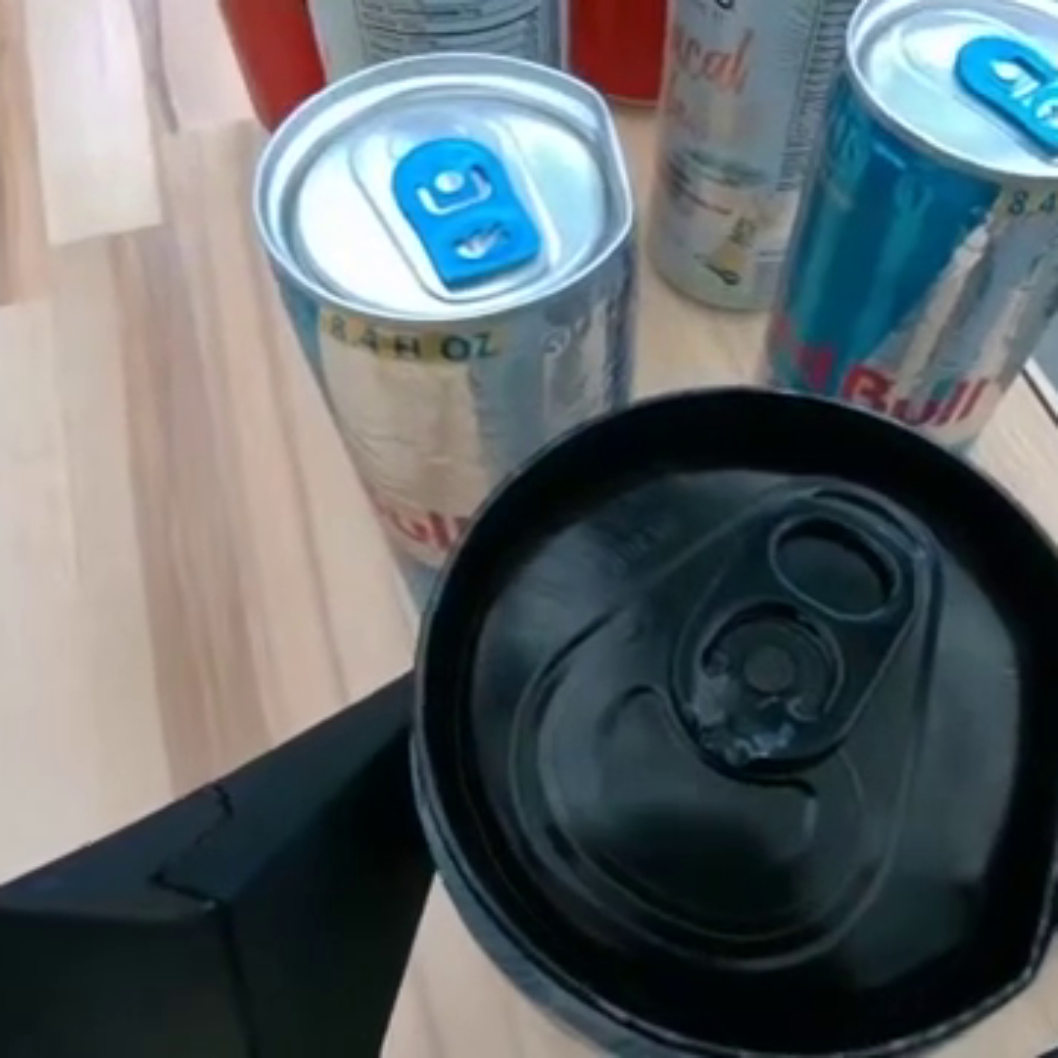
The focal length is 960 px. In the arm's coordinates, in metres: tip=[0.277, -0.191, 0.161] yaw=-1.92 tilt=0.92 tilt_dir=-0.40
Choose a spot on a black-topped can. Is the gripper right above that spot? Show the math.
Black-topped can: pixel (742, 692)
Spot straight below the gripper: (741, 696)
Gap right in the picture: about -0.005 m
Gap up in the picture: about -0.010 m
Picture right, in the arm's axes = (cos(yaw), sin(yaw)) = (cos(-1.92), sin(-1.92)) = (-0.342, -0.940)
Picture up, in the arm's axes = (-sin(yaw), cos(yaw)) = (0.940, -0.342)
Move = gap right * picture right + gap up * picture up = -0.005 * (-0.342, -0.940) + (-0.010) * (0.940, -0.342) = (-0.008, 0.008) m
Goal = tip + move = (0.277, -0.191) + (-0.008, 0.008) = (0.269, -0.183) m
Length of the move = sqrt((-0.008)^2 + 0.008^2) = 0.011 m
Lined up (within 0.02 m)? 0.011 < 0.02, so yes
